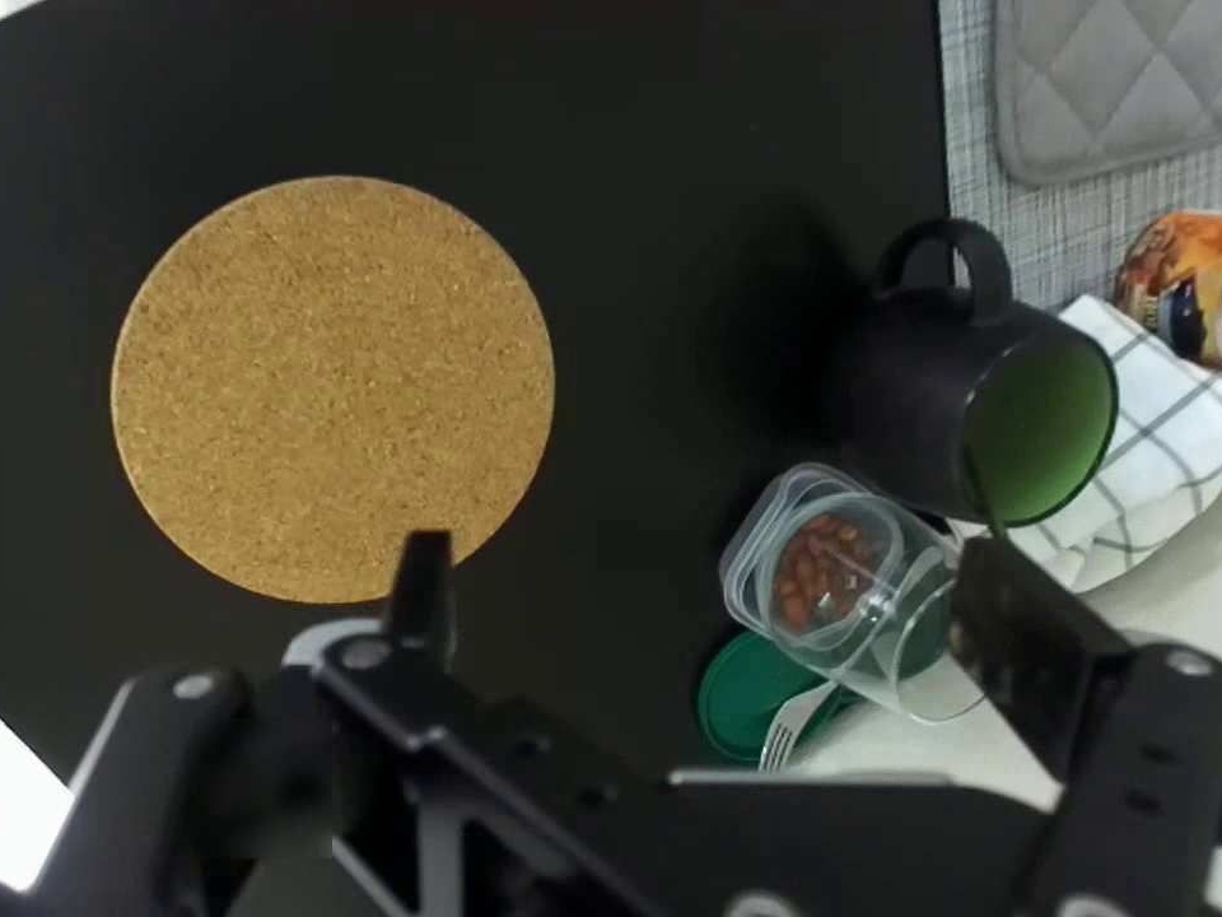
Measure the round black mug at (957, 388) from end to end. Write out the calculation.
True size ~ 12.5 cm
Edges: (872, 299), (1067, 502)
Apparent size = sqrt((1067 - 872)**2 + (502 - 299)**2) = 281 px
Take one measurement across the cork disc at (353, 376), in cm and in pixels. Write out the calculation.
True size ~ 18.3 cm
Edges: (130, 480), (532, 294)
Apparent size = sqrt((532 - 130)**2 + (480 - 294)**2) = 443 px
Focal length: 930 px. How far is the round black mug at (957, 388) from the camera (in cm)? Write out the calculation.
Depth = focal length * true size / apparent size = 930 * 12.5 / 281 = 41.4 cm
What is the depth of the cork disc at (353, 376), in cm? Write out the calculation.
Depth = focal length * true size / apparent size = 930 * 18.3 / 443 = 38.4 cm
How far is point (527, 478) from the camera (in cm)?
43.5
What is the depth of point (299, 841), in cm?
11.9
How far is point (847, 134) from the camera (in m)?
0.444
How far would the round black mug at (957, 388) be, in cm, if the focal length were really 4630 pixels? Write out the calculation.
Depth = focal length * true size / apparent size = 4630 * 12.5 / 281 = 206.0 cm
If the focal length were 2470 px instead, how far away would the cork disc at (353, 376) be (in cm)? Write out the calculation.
Depth = focal length * true size / apparent size = 2470 * 18.3 / 443 = 102.0 cm
